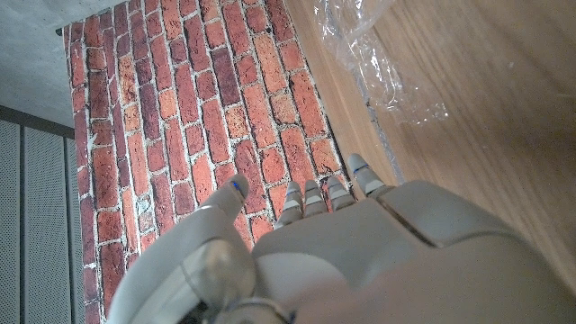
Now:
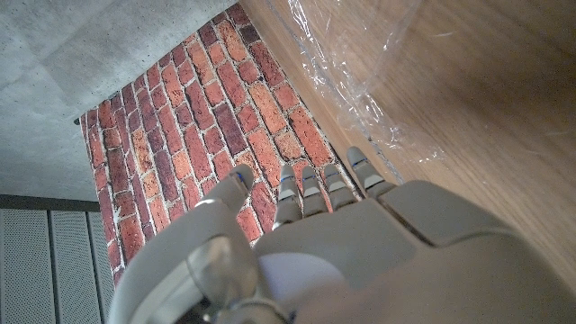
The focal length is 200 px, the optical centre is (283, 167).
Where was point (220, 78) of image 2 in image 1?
[224, 19]
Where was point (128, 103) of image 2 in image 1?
[119, 23]
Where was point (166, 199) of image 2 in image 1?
[146, 136]
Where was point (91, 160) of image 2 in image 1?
[70, 78]
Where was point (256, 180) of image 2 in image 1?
[244, 137]
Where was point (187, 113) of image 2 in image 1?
[182, 50]
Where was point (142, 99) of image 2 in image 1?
[135, 23]
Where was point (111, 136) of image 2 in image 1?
[95, 56]
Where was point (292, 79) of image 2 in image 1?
[303, 39]
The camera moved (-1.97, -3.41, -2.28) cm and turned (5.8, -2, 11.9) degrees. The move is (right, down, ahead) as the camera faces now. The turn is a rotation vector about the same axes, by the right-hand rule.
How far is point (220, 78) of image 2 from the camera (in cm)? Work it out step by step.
Same point in image 1: (224, 19)
Lens distortion: small, but non-square pixels can throw off triangulation
Depth by eye ≈ 71.7 cm
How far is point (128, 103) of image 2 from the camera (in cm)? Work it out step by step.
Same point in image 1: (119, 23)
Lens distortion: small, but non-square pixels can throw off triangulation
Depth by eye ≈ 83.2 cm
